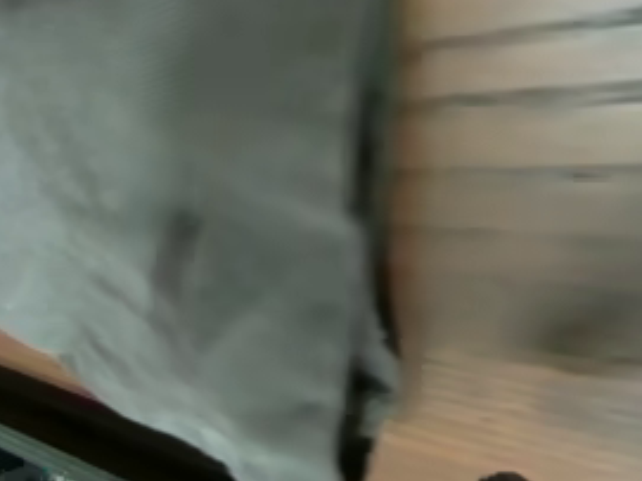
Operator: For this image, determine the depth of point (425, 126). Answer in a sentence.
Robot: Measured from the camera, point (425, 126) is 7.3cm away.
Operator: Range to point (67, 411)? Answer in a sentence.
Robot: Point (67, 411) has a depth from the camera of 26.1cm.
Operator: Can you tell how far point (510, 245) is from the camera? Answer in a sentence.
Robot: Point (510, 245) is at a depth of 8.2cm.
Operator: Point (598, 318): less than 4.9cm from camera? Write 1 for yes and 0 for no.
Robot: 0
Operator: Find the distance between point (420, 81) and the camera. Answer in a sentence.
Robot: Point (420, 81) sits 6.8cm from the camera.
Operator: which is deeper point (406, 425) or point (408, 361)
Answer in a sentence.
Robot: Comparing point (406, 425) with point (408, 361), the object at greater depth is point (406, 425).
